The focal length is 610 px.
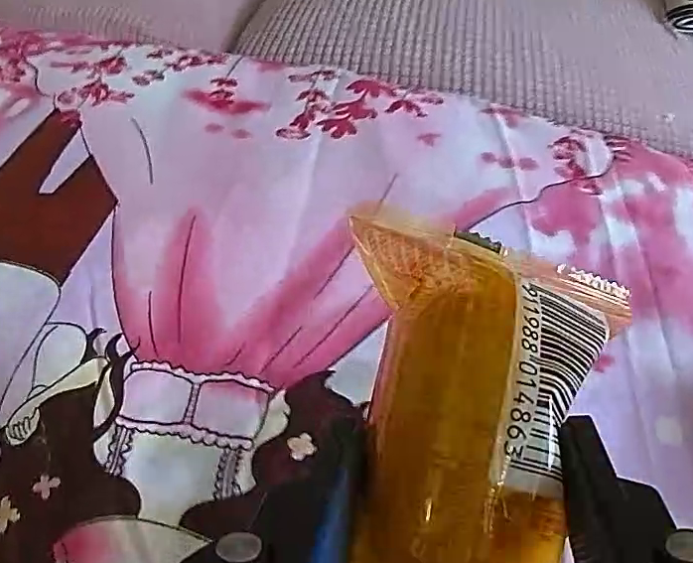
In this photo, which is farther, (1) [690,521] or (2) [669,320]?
(2) [669,320]

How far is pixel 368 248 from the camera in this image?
0.449 ft

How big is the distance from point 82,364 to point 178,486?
64mm

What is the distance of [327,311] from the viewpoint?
26.3 centimetres

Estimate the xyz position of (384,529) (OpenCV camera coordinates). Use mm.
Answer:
(5, 42, 98)

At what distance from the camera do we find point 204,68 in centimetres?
36.7

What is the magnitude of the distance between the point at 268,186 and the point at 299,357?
9.7cm

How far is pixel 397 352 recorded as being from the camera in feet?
0.369

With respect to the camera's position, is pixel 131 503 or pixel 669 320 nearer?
pixel 131 503

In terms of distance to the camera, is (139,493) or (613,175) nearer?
(139,493)

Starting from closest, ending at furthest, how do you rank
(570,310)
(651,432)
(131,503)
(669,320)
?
(570,310)
(131,503)
(651,432)
(669,320)

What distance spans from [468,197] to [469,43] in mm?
165

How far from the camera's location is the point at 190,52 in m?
0.381

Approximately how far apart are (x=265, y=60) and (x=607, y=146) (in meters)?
0.229

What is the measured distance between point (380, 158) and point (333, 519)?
0.254m

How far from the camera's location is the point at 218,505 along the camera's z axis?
0.211 metres

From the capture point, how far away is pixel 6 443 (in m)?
0.210

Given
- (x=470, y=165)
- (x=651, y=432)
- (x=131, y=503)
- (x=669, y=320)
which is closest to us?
(x=131, y=503)

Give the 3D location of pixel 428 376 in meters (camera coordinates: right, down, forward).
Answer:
(0.014, 0.017, 0.106)

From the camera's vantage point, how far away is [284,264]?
0.275 metres

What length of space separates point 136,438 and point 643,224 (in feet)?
0.903

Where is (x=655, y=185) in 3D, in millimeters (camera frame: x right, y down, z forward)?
(182, -58, 325)

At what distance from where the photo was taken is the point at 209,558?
3.02 inches
